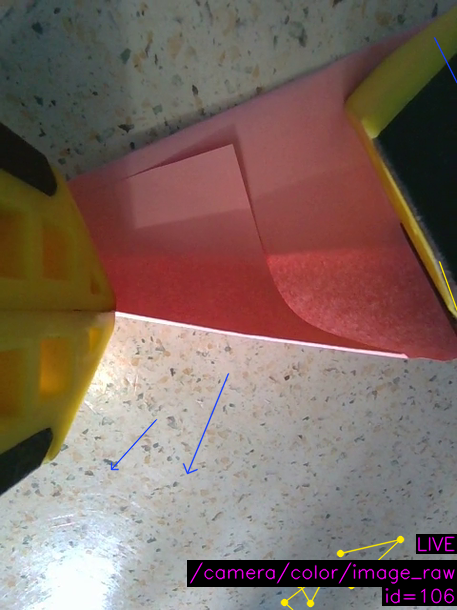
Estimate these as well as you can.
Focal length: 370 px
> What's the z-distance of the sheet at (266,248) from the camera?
4.4 in
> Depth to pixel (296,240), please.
4.4 in
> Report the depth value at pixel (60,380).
2.8 in
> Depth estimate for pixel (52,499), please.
5.5 in
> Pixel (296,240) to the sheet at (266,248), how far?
0.4 in
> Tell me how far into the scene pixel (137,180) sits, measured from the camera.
3.8 in
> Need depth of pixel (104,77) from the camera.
3.4 in
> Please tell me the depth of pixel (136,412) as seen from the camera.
5.1 in
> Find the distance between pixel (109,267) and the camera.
4.1 in
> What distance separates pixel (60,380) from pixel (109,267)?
1.7 in
